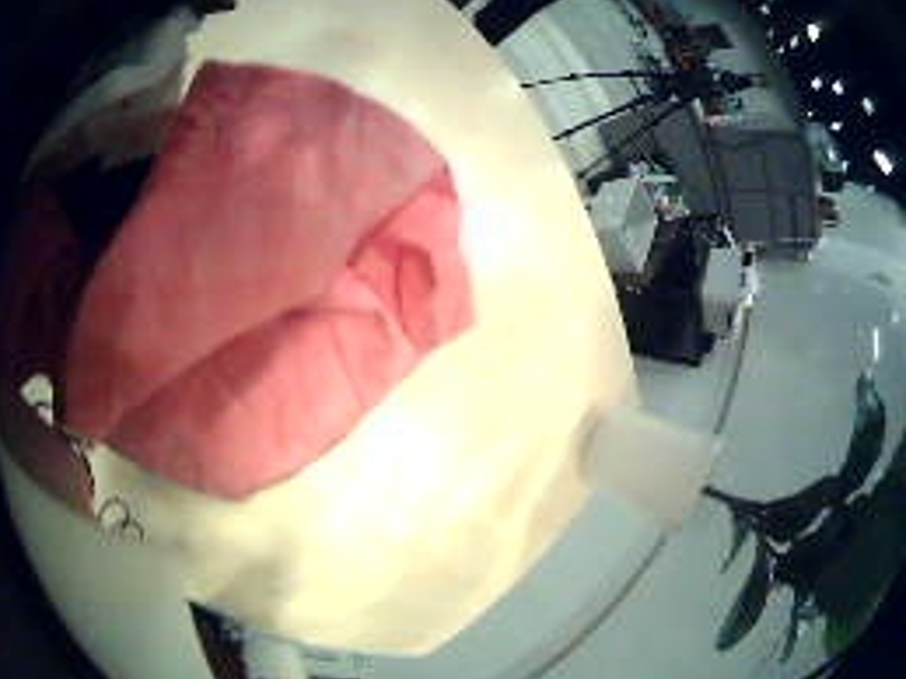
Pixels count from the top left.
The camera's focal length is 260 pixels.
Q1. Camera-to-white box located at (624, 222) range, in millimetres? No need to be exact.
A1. 1199 mm.

